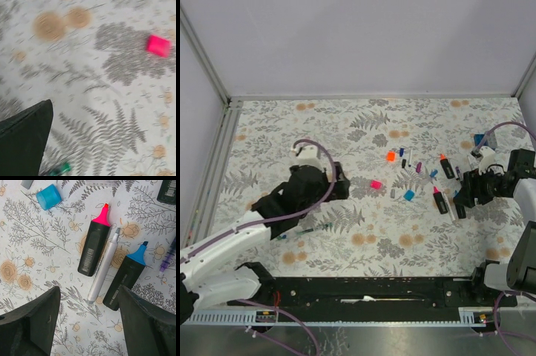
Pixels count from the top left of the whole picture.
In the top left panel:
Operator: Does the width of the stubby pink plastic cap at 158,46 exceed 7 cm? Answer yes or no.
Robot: No.
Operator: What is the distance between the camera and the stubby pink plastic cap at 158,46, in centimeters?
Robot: 33.0 cm.
